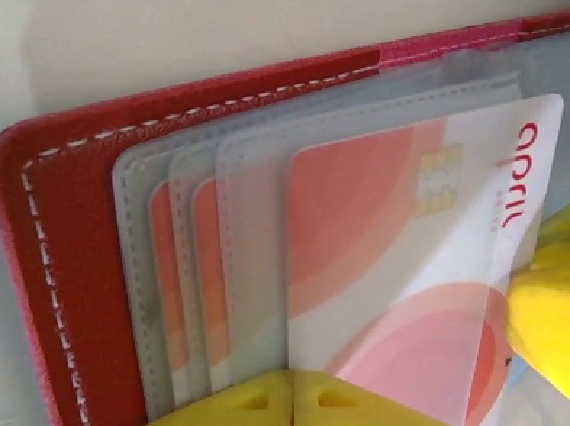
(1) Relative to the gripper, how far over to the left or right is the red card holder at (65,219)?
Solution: Relative to the jaws, the side-to-side position of the red card holder at (65,219) is 1 inch left.
